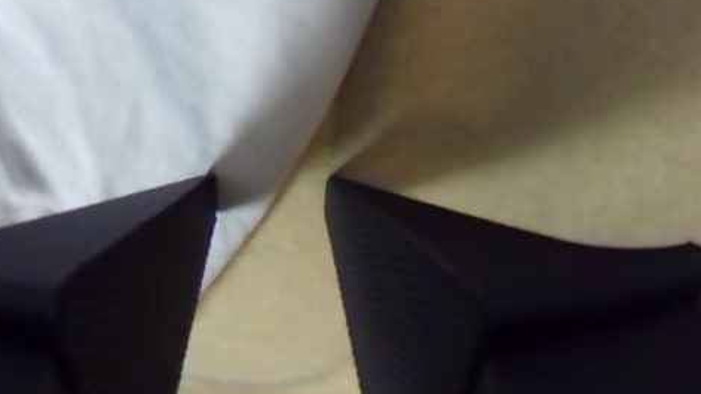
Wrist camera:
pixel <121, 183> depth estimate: 0.105 meters
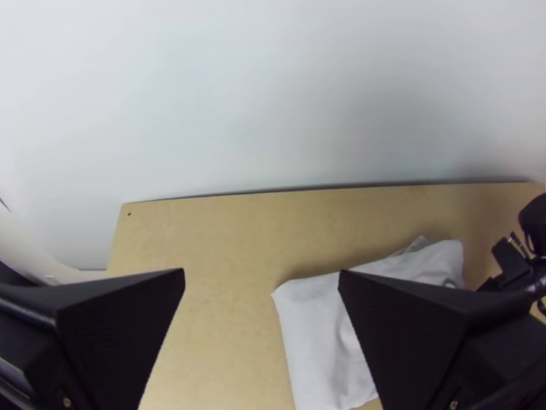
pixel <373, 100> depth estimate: 0.354 meters
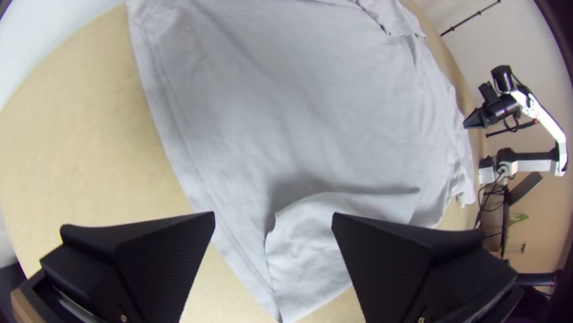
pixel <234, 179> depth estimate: 0.176 meters
